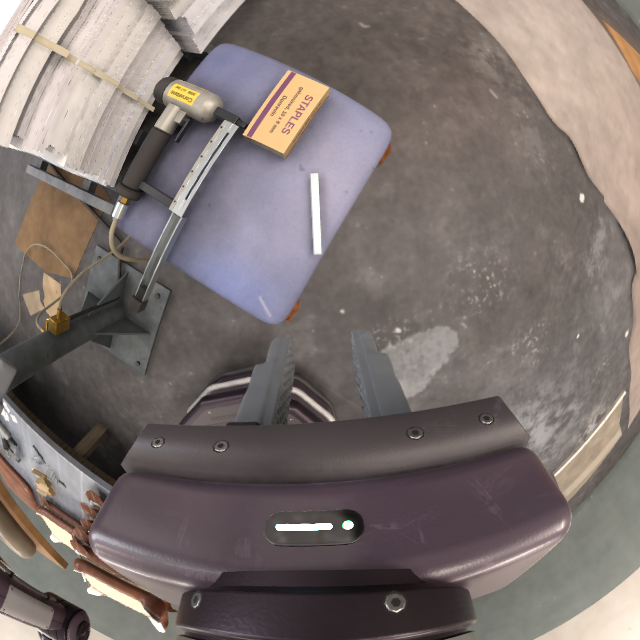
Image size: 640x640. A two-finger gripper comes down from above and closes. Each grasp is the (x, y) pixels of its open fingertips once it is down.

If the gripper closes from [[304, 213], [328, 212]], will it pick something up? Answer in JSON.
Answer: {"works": true}

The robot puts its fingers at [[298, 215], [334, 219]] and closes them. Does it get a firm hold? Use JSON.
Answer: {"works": true}

